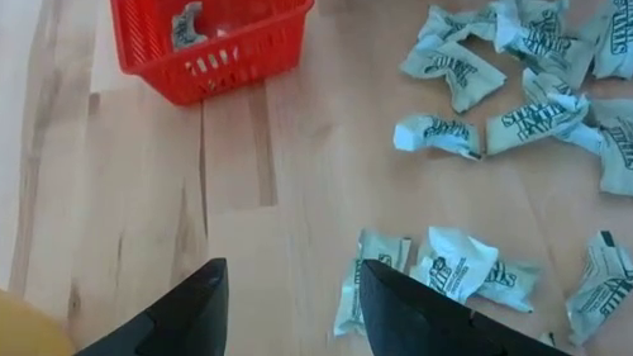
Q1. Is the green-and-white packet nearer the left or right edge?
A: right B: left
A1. A

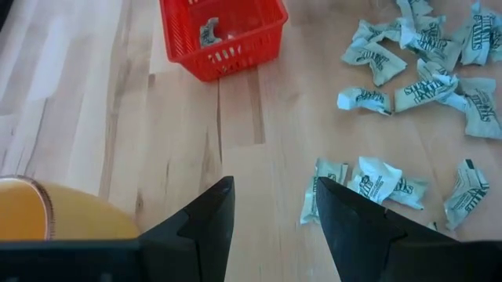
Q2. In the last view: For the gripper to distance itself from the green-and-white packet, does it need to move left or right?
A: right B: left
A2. B

